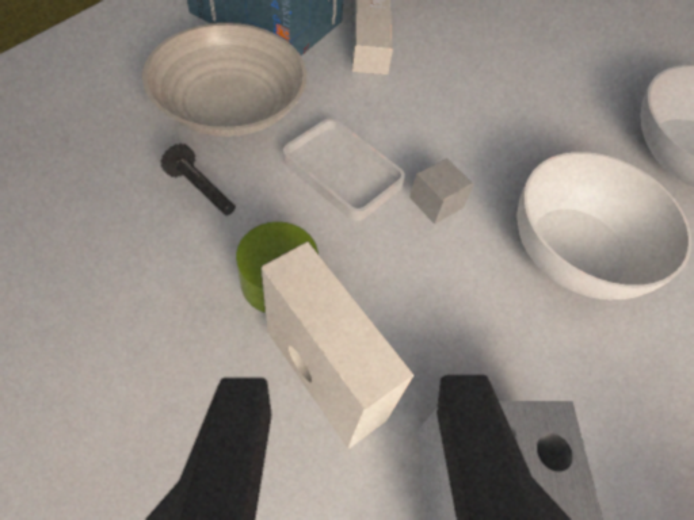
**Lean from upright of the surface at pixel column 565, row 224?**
90°

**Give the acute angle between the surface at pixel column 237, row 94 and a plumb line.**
90°

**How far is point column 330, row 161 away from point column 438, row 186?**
84 millimetres

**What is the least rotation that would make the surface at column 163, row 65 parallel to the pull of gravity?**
33°

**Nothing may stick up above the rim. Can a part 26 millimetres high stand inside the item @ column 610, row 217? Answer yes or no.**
Yes

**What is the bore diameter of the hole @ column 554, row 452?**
16 millimetres

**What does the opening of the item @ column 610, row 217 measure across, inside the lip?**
101 millimetres

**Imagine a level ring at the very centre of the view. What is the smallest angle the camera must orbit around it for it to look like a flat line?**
58°

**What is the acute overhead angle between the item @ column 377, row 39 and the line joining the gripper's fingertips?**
89°

